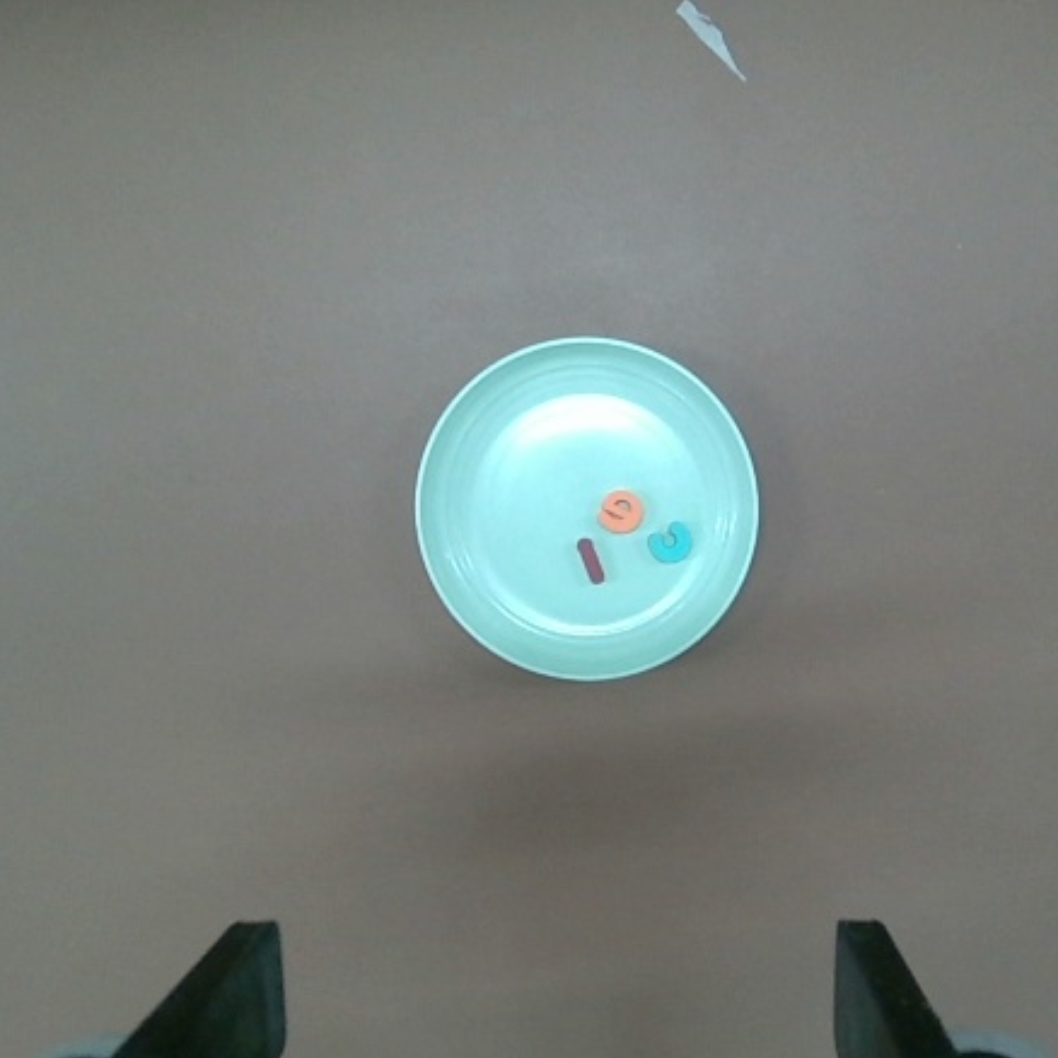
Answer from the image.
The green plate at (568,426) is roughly 19.6 centimetres across.
